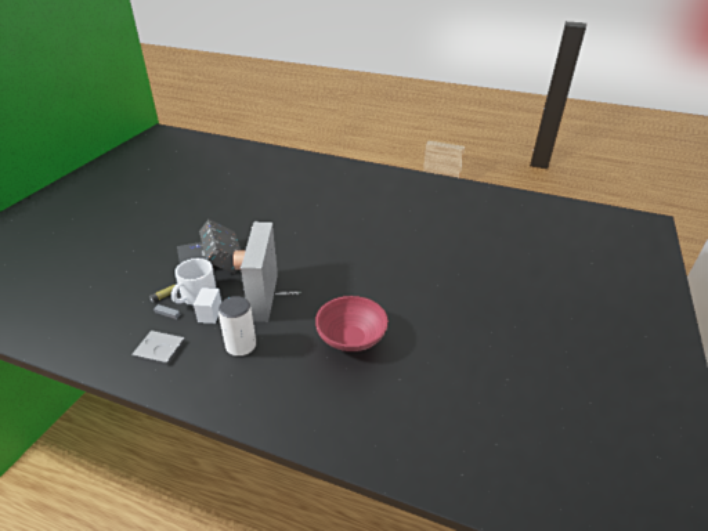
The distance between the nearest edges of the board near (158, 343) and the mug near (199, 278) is 9 centimetres.
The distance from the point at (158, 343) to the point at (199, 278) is 18 centimetres.
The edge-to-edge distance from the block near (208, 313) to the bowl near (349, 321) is 24 centimetres.
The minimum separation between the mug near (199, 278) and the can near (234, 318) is 15 centimetres.
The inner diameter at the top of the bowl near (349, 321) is 15 centimetres.
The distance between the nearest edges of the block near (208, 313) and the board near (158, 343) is 6 centimetres.
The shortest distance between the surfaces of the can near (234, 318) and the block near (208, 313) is 7 centimetres.
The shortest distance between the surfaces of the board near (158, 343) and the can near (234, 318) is 10 centimetres.
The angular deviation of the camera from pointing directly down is 52 degrees.
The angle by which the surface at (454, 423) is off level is 0 degrees.
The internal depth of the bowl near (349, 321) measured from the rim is 5 centimetres.
